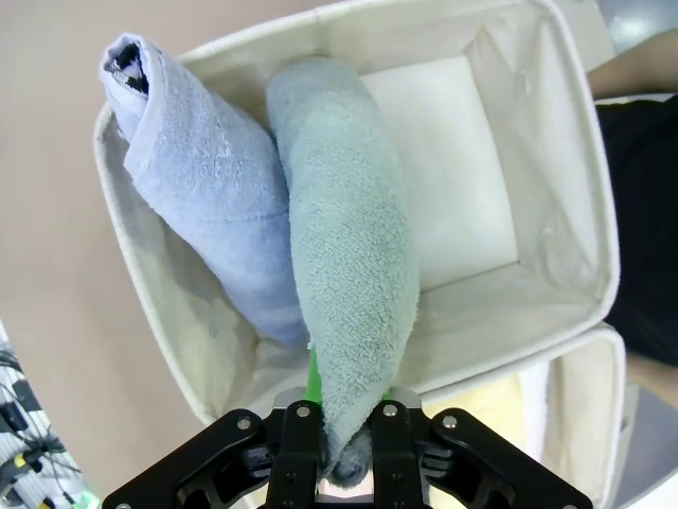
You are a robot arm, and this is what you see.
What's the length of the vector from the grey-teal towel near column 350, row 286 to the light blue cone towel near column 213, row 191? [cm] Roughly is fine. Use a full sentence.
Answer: The grey-teal towel near column 350, row 286 and the light blue cone towel near column 213, row 191 are 10 cm apart.
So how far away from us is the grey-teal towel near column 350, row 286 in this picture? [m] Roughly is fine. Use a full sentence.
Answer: The depth of the grey-teal towel near column 350, row 286 is 0.12 m.
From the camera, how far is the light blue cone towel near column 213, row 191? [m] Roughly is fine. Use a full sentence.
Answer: The light blue cone towel near column 213, row 191 lies at roughly 0.18 m from the camera.
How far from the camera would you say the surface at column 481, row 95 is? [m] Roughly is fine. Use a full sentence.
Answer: The surface at column 481, row 95 lies at roughly 0.30 m from the camera.
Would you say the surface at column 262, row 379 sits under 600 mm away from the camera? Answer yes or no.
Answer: Yes.
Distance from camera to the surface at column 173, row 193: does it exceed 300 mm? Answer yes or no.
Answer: No.
